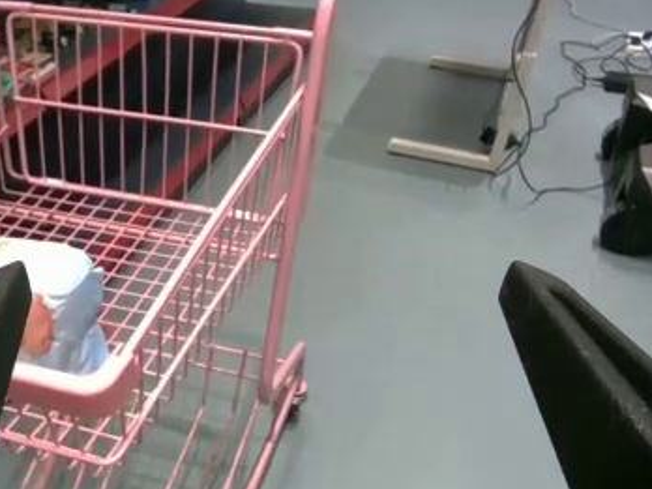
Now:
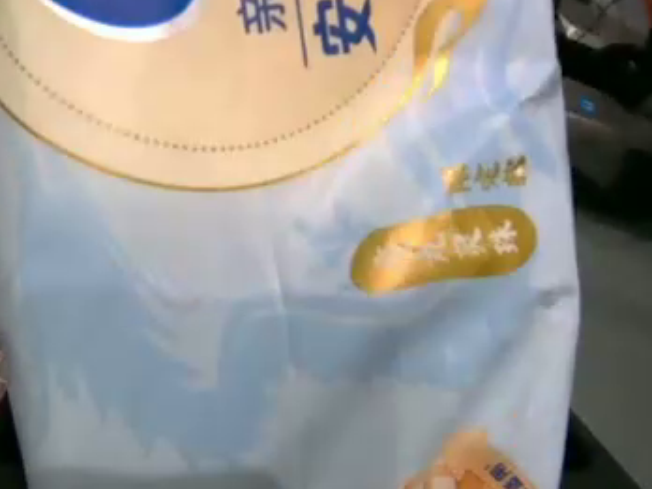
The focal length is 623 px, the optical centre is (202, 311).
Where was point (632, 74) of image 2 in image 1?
out of view
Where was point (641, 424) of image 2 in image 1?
out of view
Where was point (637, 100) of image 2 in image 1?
out of view
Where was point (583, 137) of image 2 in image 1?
out of view
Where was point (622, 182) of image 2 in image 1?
out of view
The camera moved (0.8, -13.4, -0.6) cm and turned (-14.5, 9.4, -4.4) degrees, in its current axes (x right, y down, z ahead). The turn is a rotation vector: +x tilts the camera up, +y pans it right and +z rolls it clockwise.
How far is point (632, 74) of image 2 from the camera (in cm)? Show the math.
Match in image 1: out of view, so can't triangulate
Depth by eye ≈ 155.8 cm
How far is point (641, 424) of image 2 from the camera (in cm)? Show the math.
Match in image 1: out of view, so can't triangulate
Depth by eye ≈ 126.6 cm
